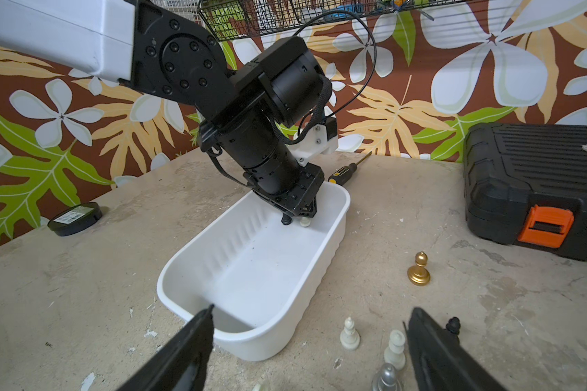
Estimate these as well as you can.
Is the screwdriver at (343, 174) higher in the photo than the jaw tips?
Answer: Yes
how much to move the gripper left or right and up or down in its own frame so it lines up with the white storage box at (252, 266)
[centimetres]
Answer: Left by 8.3 centimetres / down by 15.1 centimetres
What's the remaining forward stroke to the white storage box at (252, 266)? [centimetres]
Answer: 18.6 centimetres
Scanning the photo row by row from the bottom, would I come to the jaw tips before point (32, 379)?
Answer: No
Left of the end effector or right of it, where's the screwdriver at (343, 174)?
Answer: Right
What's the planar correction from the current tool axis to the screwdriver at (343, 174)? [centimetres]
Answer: Right by 6.7 centimetres / down by 9.7 centimetres
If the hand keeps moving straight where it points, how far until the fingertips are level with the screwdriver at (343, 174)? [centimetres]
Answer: 37.5 centimetres
